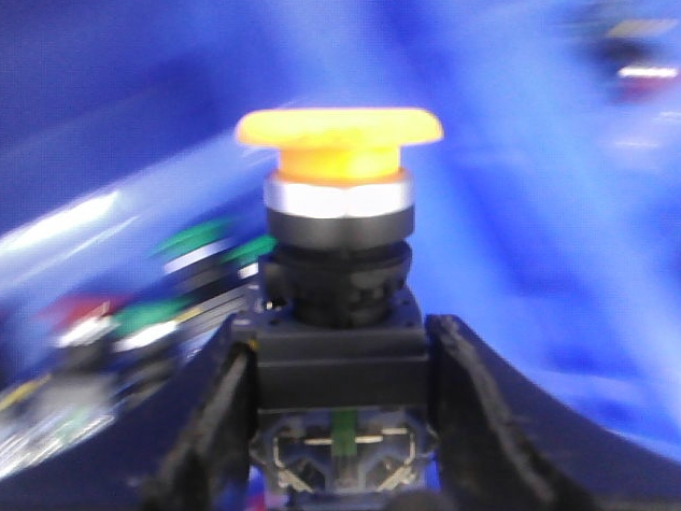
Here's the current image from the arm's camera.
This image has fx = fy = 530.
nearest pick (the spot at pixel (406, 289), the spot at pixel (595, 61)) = The spot at pixel (406, 289)
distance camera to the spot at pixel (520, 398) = 0.080 m
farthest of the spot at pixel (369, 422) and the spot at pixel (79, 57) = The spot at pixel (79, 57)
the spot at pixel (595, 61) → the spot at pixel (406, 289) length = 0.343 m
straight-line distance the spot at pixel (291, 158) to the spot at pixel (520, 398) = 0.056 m
